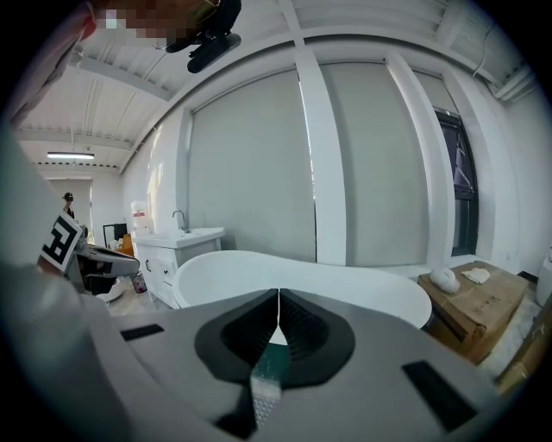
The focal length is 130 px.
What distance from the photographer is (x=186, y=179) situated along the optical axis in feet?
4.83

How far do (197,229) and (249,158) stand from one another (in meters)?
0.90

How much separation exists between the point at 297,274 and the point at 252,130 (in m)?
1.38

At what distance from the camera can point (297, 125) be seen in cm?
100.3

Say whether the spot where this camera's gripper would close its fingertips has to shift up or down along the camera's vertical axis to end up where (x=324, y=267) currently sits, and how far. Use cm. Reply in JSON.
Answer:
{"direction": "down", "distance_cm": 24.6}

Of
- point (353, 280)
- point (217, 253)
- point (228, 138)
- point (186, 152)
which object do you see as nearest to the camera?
point (353, 280)

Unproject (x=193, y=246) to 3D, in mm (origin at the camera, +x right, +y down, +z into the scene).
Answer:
(-631, 167, 874)

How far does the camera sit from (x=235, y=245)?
131.5 centimetres

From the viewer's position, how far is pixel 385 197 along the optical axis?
0.84m

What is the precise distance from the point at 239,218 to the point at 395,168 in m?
1.46

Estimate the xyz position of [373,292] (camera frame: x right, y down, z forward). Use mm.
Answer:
(597, 429, 664)

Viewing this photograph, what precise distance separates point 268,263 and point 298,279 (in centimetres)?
25.2

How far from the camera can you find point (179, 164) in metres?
1.36

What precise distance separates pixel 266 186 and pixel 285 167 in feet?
0.78

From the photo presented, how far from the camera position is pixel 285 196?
1.10 meters

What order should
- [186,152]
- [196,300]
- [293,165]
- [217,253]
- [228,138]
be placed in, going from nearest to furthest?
1. [196,300]
2. [217,253]
3. [293,165]
4. [228,138]
5. [186,152]

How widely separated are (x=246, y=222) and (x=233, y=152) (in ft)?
2.45

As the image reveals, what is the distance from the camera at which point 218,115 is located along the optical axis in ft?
4.12

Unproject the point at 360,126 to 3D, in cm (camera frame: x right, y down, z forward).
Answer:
(68.6, -81.9, 84.1)

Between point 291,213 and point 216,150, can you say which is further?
point 216,150

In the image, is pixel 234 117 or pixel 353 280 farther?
pixel 234 117

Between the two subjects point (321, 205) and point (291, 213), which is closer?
point (321, 205)

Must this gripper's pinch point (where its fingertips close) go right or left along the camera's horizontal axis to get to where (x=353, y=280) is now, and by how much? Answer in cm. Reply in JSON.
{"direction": "right", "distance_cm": 50.2}

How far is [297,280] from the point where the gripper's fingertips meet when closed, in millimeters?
881

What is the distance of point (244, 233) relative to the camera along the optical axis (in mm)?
1269

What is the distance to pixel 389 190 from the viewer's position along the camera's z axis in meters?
0.83

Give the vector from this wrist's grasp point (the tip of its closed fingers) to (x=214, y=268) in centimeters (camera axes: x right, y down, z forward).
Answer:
(-42.1, 24.8, 69.8)
